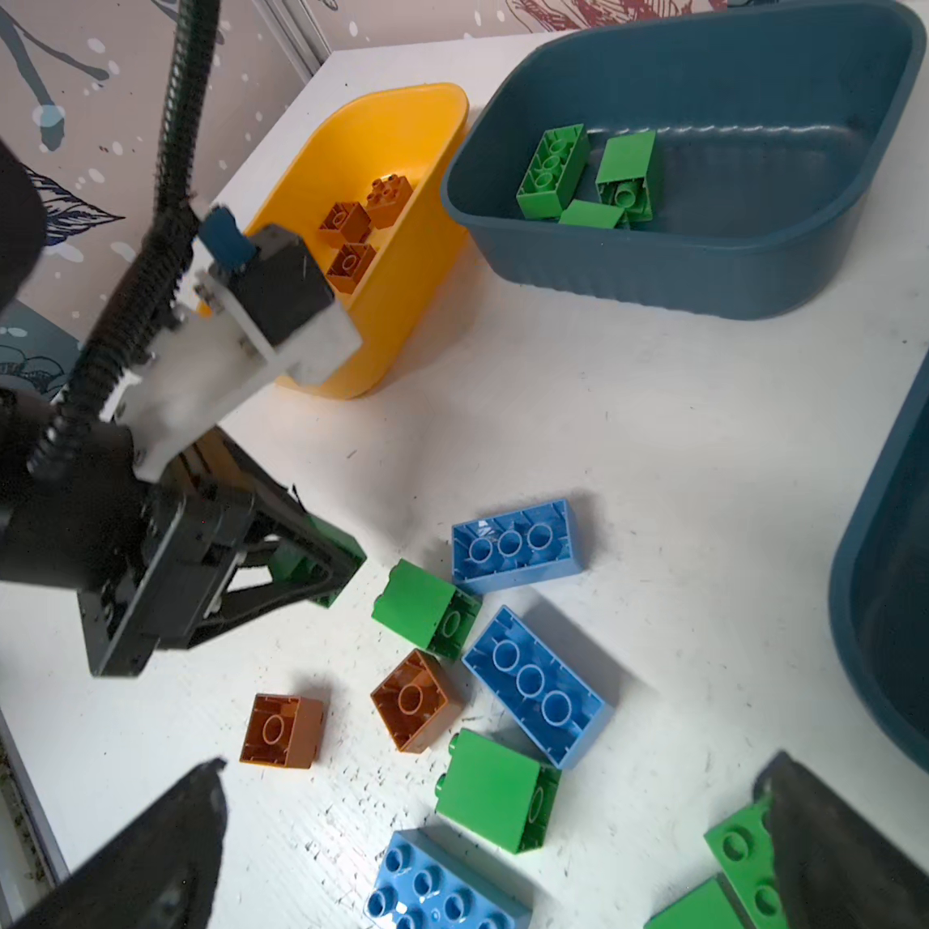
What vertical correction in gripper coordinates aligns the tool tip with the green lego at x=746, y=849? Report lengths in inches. You'd move 4.1 in down.
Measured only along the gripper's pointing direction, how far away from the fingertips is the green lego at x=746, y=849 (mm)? The green lego at x=746, y=849 is 51 mm ahead.
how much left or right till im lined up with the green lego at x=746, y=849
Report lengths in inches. Looks like 3.4 in right.
